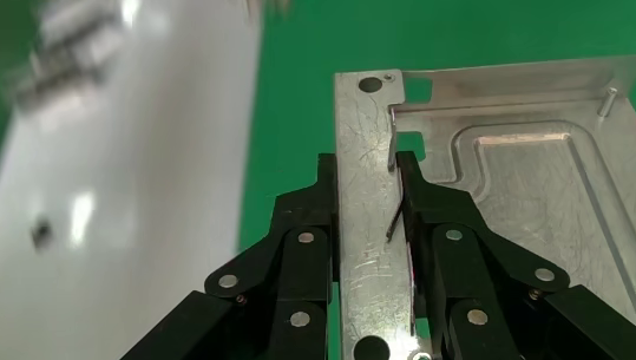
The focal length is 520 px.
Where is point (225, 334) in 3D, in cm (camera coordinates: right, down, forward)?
(-1.8, 3.0, 10.2)

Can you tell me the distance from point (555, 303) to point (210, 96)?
1.047ft

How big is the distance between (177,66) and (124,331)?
0.20 meters

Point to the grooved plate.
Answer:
[538,190]

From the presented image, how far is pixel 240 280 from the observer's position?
11.1 cm

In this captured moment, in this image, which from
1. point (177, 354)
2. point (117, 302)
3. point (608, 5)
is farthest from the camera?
point (117, 302)

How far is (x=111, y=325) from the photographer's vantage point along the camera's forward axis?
0.35m

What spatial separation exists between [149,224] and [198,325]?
11.09 inches

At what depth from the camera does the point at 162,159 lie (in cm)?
37.8

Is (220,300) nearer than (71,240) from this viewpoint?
Yes

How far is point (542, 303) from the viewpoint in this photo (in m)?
0.10

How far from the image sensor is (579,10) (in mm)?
279

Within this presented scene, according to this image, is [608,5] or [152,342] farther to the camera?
[608,5]

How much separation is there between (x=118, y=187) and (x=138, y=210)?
0.103 ft

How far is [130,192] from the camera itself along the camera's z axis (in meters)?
0.38

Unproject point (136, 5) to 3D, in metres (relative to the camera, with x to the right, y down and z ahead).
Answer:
(-0.163, -0.157, 0.458)

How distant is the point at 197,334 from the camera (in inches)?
3.76

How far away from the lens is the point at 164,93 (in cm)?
40.1
